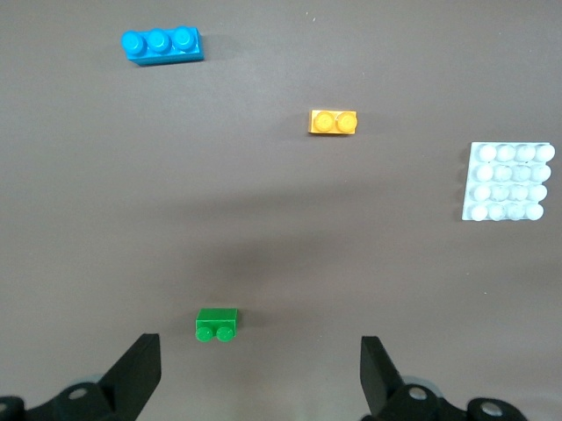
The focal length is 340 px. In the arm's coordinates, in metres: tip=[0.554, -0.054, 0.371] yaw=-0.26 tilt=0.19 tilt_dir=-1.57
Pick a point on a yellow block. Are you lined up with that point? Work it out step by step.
Yellow block: at (325, 122)
Going straight down, the gripper lands at: (264, 189)
Error right in the image: about 0.085 m
Error up in the image: about 0.099 m
Image right, in the arm's axes = (cos(yaw), sin(yaw)) = (cos(-0.26), sin(-0.26)) = (0.966, -0.257)
Image up, in the arm's axes = (-sin(yaw), cos(yaw)) = (0.257, 0.966)
Move = error right * image right + error up * image up = 0.085 * (0.966, -0.257) + 0.099 * (0.257, 0.966) = (0.108, 0.074) m
Target = tip + move = (0.554, -0.054) + (0.108, 0.074) = (0.662, 0.020) m
Length of the move = sqrt(0.108^2 + 0.074^2) = 0.131 m
Lined up (within 0.02 m)? 0.131 >= 0.02, so no
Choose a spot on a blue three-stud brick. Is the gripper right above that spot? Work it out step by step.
Blue three-stud brick: at (156, 46)
Going straight down, the gripper lands at: (264, 189)
Error right in the image: about -0.126 m
Error up in the image: about 0.196 m
Image right, in the arm's axes = (cos(yaw), sin(yaw)) = (cos(-0.26), sin(-0.26)) = (0.966, -0.257)
Image up, in the arm's axes = (-sin(yaw), cos(yaw)) = (0.257, 0.966)
Move = error right * image right + error up * image up = -0.126 * (0.966, -0.257) + 0.196 * (0.257, 0.966) = (-0.071, 0.222) m
Target = tip + move = (0.554, -0.054) + (-0.071, 0.222) = (0.483, 0.168) m
Length of the move = sqrt((-0.071)^2 + 0.222^2) = 0.233 m
Lined up (within 0.02 m)? 0.233 >= 0.02, so no
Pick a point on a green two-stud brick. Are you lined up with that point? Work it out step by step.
Green two-stud brick: at (213, 322)
Going straight down, the gripper lands at: (264, 189)
Error right in the image: about -0.088 m
Error up in the image: about -0.206 m
Image right, in the arm's axes = (cos(yaw), sin(yaw)) = (cos(-0.26), sin(-0.26)) = (0.966, -0.257)
Image up, in the arm's axes = (-sin(yaw), cos(yaw)) = (0.257, 0.966)
Move = error right * image right + error up * image up = -0.088 * (0.966, -0.257) + (-0.206) * (0.257, 0.966) = (-0.138, -0.176) m
Target = tip + move = (0.554, -0.054) + (-0.138, -0.176) = (0.416, -0.230) m
Length of the move = sqrt((-0.138)^2 + (-0.176)^2) = 0.224 m
Lined up (within 0.02 m)? 0.224 >= 0.02, so no
